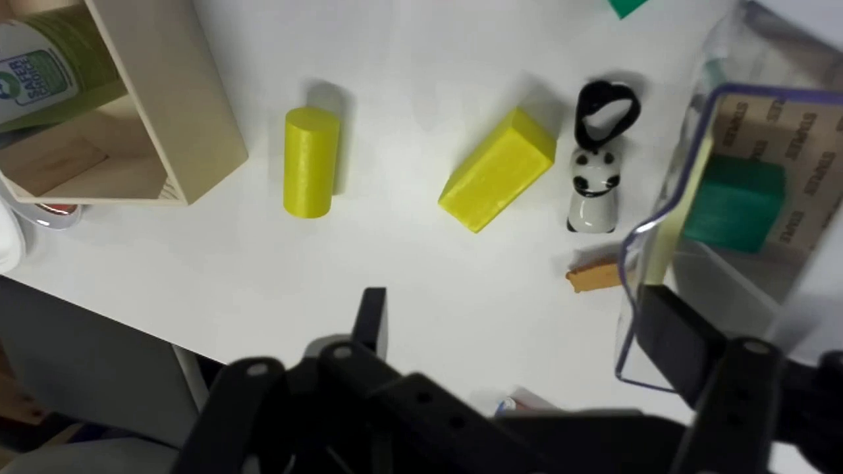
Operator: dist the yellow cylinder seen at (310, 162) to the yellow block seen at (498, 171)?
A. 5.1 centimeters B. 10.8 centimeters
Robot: B
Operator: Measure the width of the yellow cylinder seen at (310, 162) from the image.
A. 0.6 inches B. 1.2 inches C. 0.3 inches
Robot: B
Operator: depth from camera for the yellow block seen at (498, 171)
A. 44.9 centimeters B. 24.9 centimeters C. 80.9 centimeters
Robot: B
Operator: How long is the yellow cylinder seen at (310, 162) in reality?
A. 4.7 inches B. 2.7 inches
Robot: B
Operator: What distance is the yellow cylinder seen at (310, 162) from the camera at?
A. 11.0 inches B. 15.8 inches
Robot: A
